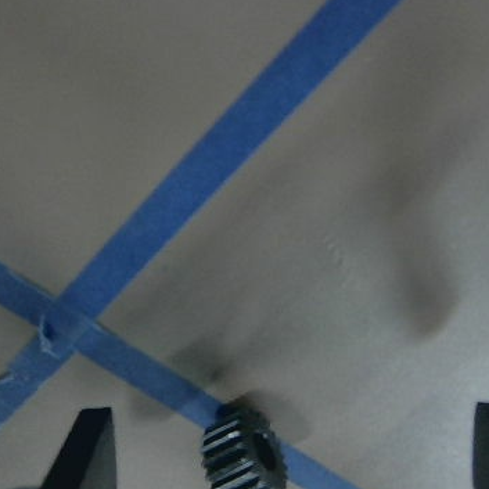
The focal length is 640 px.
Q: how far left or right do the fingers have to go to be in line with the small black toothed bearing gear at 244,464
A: 1.2 centimetres to the left
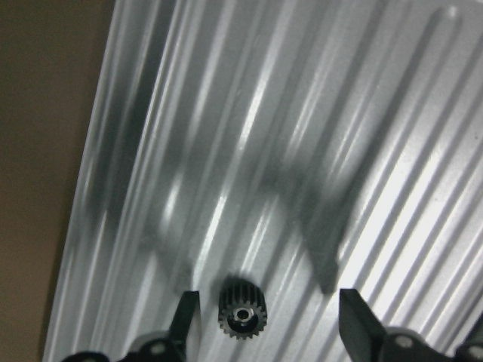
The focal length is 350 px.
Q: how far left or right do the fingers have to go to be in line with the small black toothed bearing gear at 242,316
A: 1.2 centimetres to the left
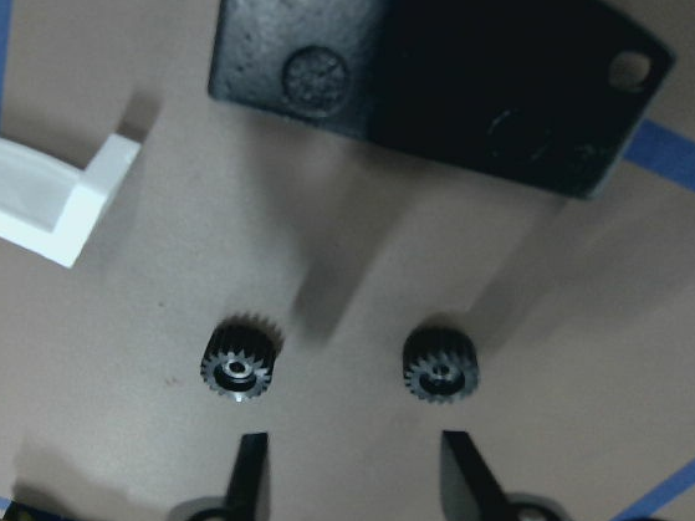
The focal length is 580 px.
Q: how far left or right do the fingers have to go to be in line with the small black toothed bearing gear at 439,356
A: 2.5 centimetres to the right
